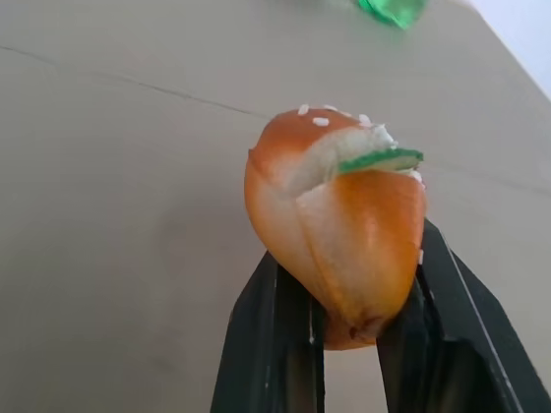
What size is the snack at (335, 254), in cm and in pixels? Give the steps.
Real size ≈ 4.2 cm
Endpoints: (335, 110), (335, 348)
Size in pixels = 348 - 110 = 238 px
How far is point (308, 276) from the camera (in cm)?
6.1
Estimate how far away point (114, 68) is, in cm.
20.8
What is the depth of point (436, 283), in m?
0.062
